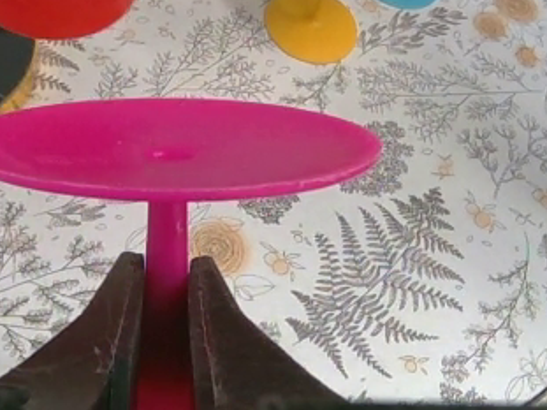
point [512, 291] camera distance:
0.487 m
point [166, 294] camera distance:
0.124 m
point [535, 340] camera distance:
0.475 m
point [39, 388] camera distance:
0.075 m
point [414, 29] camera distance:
0.571 m
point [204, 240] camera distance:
0.440 m
